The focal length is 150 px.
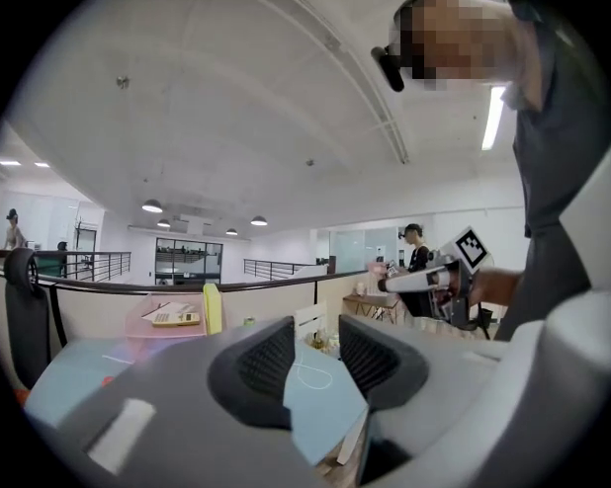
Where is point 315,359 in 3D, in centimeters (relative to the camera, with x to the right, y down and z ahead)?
(4.3, 52.8, 58.0)

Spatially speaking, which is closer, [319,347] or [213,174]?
[319,347]

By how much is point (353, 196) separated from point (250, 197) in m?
3.775

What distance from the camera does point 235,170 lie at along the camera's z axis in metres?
3.744

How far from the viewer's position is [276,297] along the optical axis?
1072mm

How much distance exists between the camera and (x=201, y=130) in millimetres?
2251

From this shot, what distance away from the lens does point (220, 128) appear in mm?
2313

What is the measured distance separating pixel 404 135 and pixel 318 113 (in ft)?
5.262

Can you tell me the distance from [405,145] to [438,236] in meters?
2.185

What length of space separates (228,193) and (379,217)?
4.948 meters

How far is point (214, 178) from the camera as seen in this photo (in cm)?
396.3

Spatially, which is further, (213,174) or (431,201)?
(213,174)

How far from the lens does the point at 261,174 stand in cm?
402.7

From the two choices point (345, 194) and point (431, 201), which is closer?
point (431, 201)

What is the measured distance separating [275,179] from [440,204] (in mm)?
4366

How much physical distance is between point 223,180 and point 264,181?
1282 mm

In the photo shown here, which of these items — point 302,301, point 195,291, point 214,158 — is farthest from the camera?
point 214,158

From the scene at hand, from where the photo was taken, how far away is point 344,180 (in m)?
3.822

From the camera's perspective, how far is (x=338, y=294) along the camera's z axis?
1677mm

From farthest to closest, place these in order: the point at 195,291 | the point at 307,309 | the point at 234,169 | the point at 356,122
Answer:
the point at 234,169
the point at 356,122
the point at 307,309
the point at 195,291

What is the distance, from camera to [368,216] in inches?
135.44

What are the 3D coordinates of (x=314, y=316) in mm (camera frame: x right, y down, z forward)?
(72, 584, 1122)

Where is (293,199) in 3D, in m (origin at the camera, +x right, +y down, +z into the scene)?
(-0.434, -1.566, 5.048)
